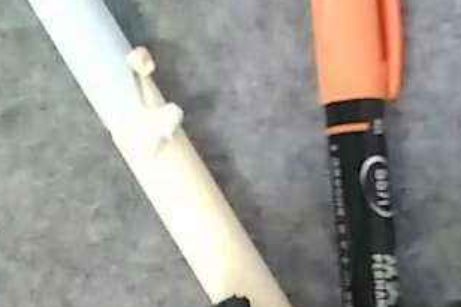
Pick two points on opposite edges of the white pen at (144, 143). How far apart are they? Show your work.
Actual size ≈ 1.3 cm
Edges: (123, 157), (181, 122)
Size in pixels = sqrt((181 - 123)^2 + (157 - 122)^2) = 68 px
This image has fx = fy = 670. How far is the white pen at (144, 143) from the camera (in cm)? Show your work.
Depth = focal length * actual size / size in pixels = 670 * 1.3 / 68 = 12.8 cm
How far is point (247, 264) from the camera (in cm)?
12.6
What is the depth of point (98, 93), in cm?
12.6
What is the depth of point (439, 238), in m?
0.129
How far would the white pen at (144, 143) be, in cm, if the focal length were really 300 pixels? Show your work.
Depth = focal length * actual size / size in pixels = 300 * 1.3 / 68 = 5.7 cm
